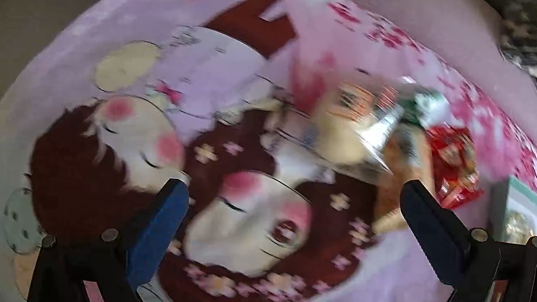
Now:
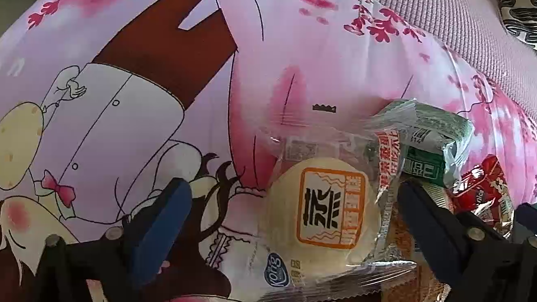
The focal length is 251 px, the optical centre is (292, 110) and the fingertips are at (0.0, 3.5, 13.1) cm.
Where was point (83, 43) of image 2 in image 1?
[189, 14]
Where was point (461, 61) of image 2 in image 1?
[452, 70]
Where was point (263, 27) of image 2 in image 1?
[312, 26]
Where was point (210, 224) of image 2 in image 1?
[272, 126]
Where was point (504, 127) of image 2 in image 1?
[485, 121]
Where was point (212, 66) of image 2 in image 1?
[281, 42]
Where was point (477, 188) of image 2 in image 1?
[448, 138]
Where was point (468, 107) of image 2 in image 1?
[452, 99]
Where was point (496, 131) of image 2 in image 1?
[477, 122]
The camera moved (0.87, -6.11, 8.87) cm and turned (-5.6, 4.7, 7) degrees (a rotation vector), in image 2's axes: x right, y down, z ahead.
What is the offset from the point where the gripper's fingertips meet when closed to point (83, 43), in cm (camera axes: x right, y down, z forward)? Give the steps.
Match in image 1: (189, 14)
Lens distortion: too large to triangulate
Depth by eye: about 12.5 cm
Right of the camera: about -14.6 cm
Down from the camera: about -4.7 cm
From the fingertips = (right, down, depth) - fingertips = (-14.6, -4.7, 12.5) - (0.0, 3.5, 13.1) = (-14.6, -8.2, -0.6) cm
Between the fingers? no
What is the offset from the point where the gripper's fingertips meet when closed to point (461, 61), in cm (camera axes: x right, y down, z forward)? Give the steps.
Match in image 1: (452, 70)
Lens distortion: significant, but it mostly cancels in the depth
With the camera's turn undone = (452, 70) rotated by (5.6, -4.7, -7) degrees = (421, 29)
Parallax in x = 421 - 461 = -40 px
Pixels from centre = 421 - 292 = 129 px
Depth = (focal length * move right - pixels from centre * move ahead) / parallax = (251 * 0.87 - 129 * 8.87) / (-40) = (218.37 - 1144.23) / (-40) = -925.86 / (-40) = 23.1 cm
Right of the camera: about 18.9 cm
Down from the camera: about -5.5 cm
From the fingertips = (right, down, depth) - fingertips = (18.9, -5.5, 23.1) - (0.0, 3.5, 13.1) = (18.9, -9.0, 10.0) cm
Between the fingers? no
